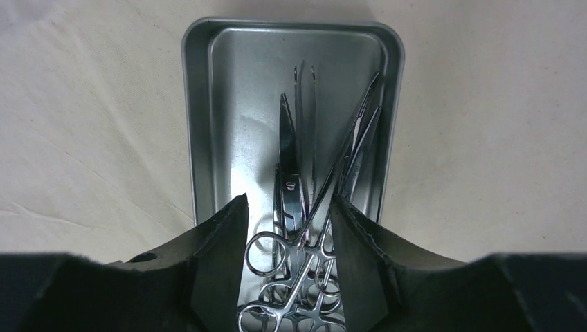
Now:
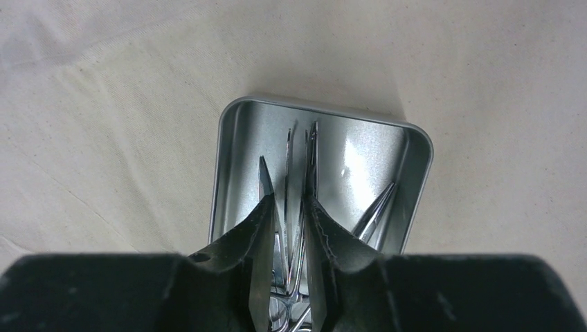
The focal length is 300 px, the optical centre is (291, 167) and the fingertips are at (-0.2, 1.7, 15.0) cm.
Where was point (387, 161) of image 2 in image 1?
[365, 79]
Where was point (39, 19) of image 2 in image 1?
out of view
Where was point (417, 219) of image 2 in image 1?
[406, 141]
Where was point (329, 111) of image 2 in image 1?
[296, 21]
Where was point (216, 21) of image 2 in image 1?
out of view
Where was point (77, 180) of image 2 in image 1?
[72, 141]
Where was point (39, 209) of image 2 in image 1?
[44, 174]
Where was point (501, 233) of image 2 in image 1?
[502, 147]
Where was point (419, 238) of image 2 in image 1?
[412, 163]
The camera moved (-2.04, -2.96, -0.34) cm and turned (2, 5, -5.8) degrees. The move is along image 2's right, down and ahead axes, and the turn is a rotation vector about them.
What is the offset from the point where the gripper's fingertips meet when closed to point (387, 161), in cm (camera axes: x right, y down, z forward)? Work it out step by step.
In image 1: (365, 79)
Lens distortion: small
With the camera's turn undone = (365, 79) rotated by (-2, -5, 5.8) degrees = (345, 98)
Disparity in y = 98 - 161 = -63 px
Pixels from centre = 98 - 167 = -69 px
Depth = (focal length * move down - pixels from centre * move ahead) / disparity = (300 * (-2.96) - (-69) * (-0.34)) / (-63) = (-888 - 23.46) / (-63) = -911.46 / (-63) = 14.5 cm
Right of the camera = (x - centre x) * depth / focal length = (387 - 291) * 14.5 / 300 = 4.6 cm
Down from the camera = (y - centre y) * depth / focal length = (161 - 167) * 14.5 / 300 = -0.3 cm
Offset = (right, down, depth) - fingertips = (4.6, -0.3, 14.5) - (-0.2, 1.7, 15.0) = (4.8, -2.0, -0.5) cm
Between the fingers? maybe
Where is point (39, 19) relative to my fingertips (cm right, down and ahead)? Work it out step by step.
In image 1: out of view, so can't triangulate
Estimated depth: about 13.6 cm
Right of the camera: about -11.6 cm
Down from the camera: about -6.7 cm
Offset = (right, down, depth) - fingertips = (-11.6, -6.7, 13.6) - (-0.2, 1.7, 15.0) = (-11.4, -8.4, -1.4) cm
Between the fingers? no
